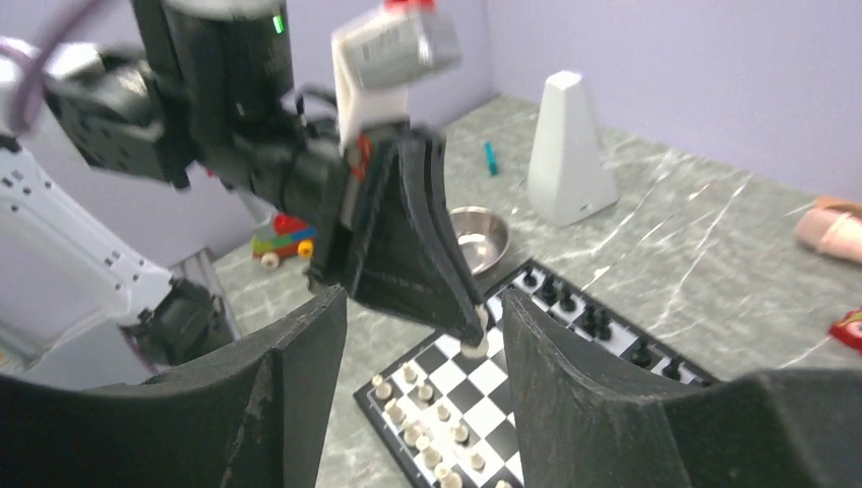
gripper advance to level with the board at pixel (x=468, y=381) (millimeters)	110
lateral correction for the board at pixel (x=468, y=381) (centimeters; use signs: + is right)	+3.7
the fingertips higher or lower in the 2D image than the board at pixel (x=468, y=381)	higher
